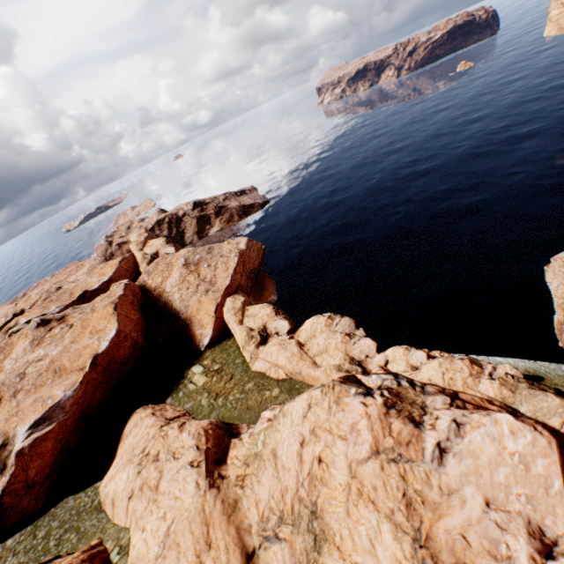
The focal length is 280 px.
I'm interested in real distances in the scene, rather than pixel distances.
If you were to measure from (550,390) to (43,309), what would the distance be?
78.9 metres

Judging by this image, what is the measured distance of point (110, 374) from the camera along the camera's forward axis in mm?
38281

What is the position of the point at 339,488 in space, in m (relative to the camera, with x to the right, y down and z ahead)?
(3.61, 12.92, 17.62)

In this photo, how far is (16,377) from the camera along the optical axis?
122 feet

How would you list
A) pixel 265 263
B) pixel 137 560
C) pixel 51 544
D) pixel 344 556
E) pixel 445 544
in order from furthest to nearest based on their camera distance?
pixel 265 263
pixel 51 544
pixel 137 560
pixel 344 556
pixel 445 544

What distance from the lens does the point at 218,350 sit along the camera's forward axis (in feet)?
136

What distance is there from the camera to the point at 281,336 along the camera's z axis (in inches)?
1501

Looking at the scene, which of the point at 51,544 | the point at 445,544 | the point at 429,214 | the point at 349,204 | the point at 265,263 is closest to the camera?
the point at 445,544

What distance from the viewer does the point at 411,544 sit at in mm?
14984

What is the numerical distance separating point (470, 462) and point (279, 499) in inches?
479

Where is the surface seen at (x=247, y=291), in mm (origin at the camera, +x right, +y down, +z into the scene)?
(-6288, 1671, 50938)

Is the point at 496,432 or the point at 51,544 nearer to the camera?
the point at 496,432

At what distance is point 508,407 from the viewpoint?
2094 cm

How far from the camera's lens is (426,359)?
28.4 metres

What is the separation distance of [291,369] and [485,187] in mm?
46909

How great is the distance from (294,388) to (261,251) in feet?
102

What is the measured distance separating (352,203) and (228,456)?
56.0 m

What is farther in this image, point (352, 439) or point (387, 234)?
point (387, 234)

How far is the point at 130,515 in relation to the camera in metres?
22.1

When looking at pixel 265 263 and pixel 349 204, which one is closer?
pixel 265 263

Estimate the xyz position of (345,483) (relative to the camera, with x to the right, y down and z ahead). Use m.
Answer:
(3.98, 12.55, 17.58)

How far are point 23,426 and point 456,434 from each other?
38858mm

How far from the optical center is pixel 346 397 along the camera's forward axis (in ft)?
67.2
